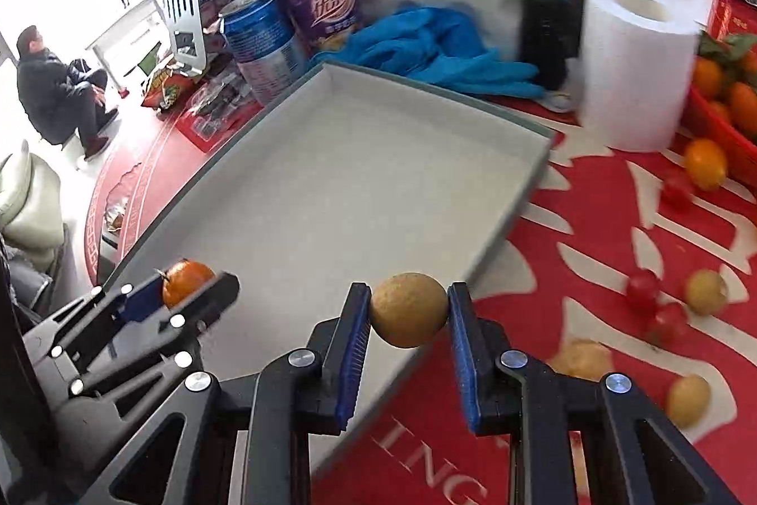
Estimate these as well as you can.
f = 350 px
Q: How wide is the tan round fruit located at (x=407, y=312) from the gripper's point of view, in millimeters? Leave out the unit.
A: 25
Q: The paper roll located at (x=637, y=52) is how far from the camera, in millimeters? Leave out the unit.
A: 154
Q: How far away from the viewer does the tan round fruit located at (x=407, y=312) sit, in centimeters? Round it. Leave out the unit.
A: 10
